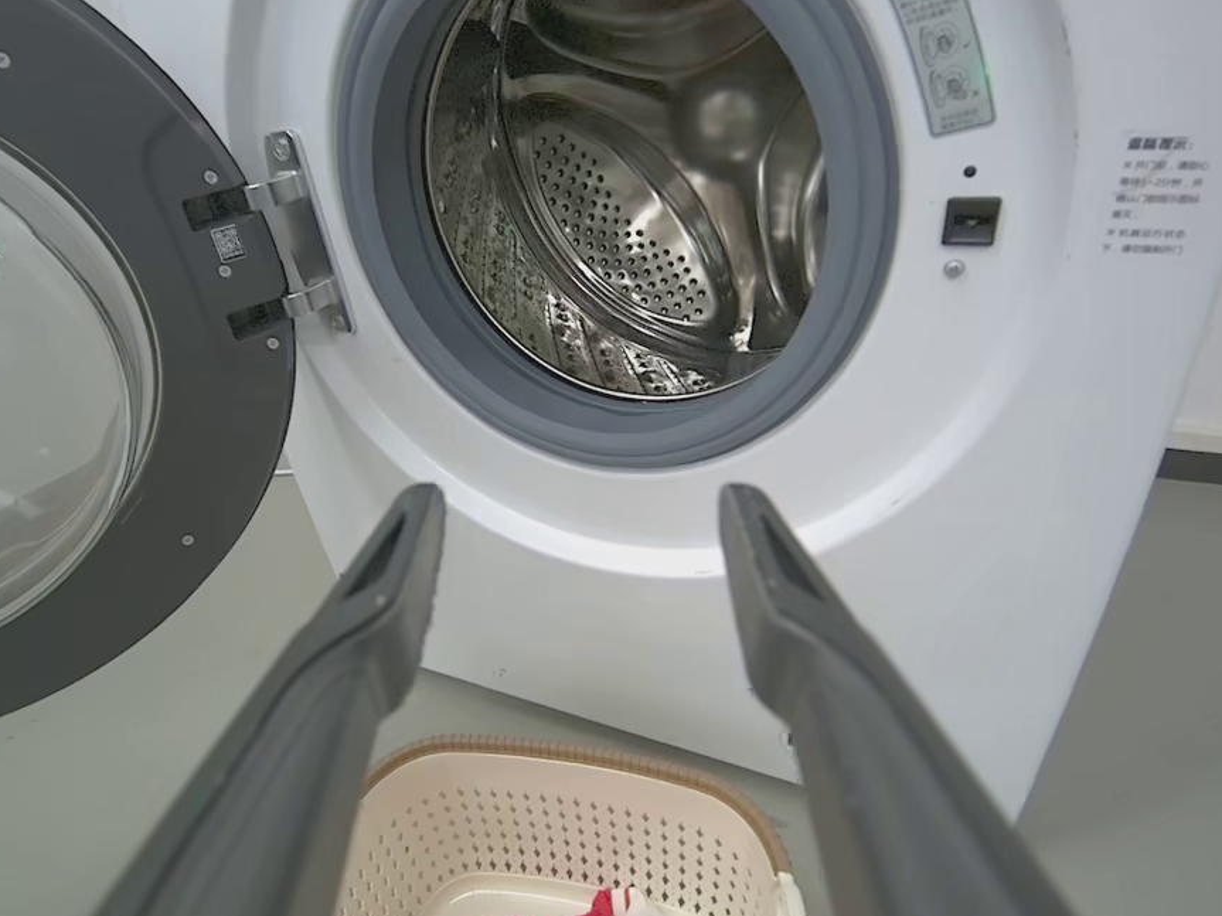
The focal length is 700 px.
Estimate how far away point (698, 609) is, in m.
0.518
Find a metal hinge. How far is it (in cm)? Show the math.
Location: (298, 231)
Edges: (264, 137), (313, 311)
Size in pixels = sqrt((313 - 264)^2 + (311 - 137)^2) = 181 px
True size: about 11.9 cm
Distance = focal length * true size / size in pixels = 700 * 11.9 / 181 = 46.0 cm
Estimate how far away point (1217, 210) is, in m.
0.270
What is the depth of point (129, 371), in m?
0.433
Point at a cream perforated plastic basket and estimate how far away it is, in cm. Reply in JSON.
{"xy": [572, 828], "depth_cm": 53.9}
